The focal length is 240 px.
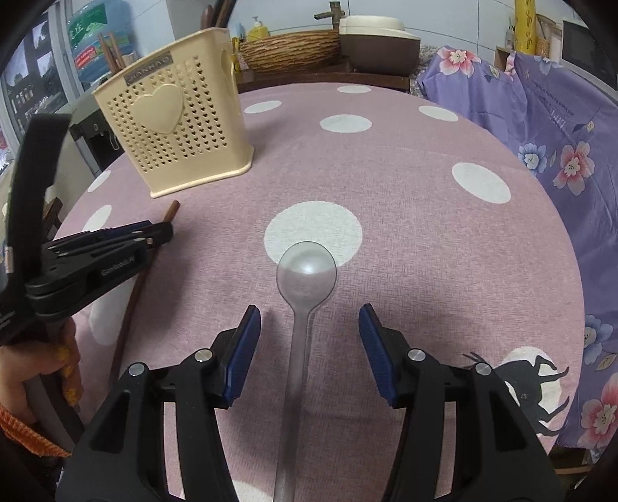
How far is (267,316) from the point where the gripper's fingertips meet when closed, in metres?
0.028

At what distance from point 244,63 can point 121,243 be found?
110.0 centimetres

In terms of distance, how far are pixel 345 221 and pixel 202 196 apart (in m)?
0.147

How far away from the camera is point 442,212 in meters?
0.171

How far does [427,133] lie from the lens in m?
0.260

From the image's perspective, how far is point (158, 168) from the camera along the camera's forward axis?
0.212 metres

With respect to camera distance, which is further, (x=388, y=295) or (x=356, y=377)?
(x=388, y=295)

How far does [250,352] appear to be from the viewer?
3.85 inches

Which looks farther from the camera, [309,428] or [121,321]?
[121,321]

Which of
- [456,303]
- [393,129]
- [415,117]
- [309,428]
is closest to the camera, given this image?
[309,428]

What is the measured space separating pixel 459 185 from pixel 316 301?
177 millimetres

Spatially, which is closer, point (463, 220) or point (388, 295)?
point (388, 295)

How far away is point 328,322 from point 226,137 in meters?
0.188

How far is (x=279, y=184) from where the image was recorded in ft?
0.704

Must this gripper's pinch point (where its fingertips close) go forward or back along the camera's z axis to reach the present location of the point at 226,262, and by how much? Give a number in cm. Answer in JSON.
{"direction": "forward", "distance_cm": 3.6}

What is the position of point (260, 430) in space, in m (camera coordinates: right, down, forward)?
(-0.026, 0.094, 0.095)

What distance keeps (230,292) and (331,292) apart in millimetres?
66

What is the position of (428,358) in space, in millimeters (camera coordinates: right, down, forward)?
(43, 40, 72)

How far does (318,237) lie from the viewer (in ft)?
0.556

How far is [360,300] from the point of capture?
0.136 m

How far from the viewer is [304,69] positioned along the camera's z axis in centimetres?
60.9

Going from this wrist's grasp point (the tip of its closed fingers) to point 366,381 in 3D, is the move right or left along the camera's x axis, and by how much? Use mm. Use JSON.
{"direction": "right", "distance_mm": 28}

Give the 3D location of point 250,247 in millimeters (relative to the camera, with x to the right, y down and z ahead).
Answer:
(-43, -2, 171)

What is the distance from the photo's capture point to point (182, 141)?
0.193 m

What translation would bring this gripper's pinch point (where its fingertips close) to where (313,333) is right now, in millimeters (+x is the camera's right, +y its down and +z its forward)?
(1, 11, -2)

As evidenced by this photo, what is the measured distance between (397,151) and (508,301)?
189 millimetres

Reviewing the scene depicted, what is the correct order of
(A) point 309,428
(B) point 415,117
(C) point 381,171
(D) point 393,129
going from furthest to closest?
(B) point 415,117, (D) point 393,129, (C) point 381,171, (A) point 309,428
